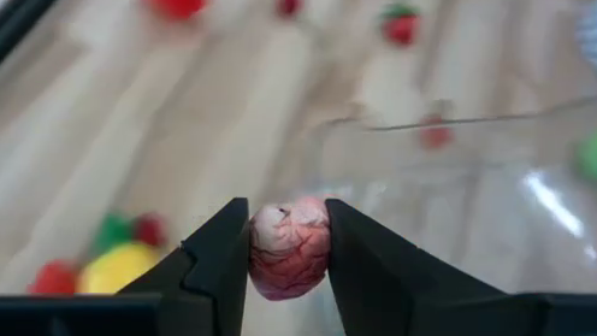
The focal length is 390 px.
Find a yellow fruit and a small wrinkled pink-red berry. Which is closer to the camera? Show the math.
Yellow fruit: pixel (119, 271), depth ~ 23.3 cm
Small wrinkled pink-red berry: pixel (289, 247), depth ~ 8.8 cm
Depths: 8.8 < 23.3
Closer to the camera: small wrinkled pink-red berry
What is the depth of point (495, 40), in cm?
41.3
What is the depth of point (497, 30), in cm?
41.8
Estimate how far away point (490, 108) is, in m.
0.380
